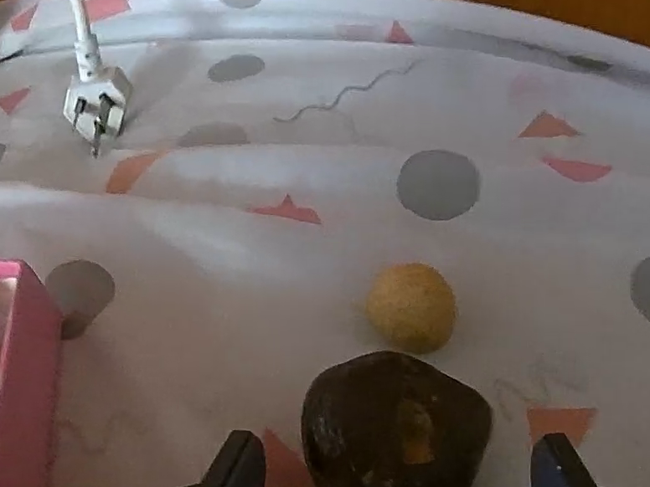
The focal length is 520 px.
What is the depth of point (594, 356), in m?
0.170
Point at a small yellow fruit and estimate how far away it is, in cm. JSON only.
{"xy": [411, 303], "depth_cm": 14.9}
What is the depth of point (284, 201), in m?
0.178
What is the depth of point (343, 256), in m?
0.171
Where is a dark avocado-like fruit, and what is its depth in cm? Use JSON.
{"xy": [393, 431], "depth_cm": 11.8}
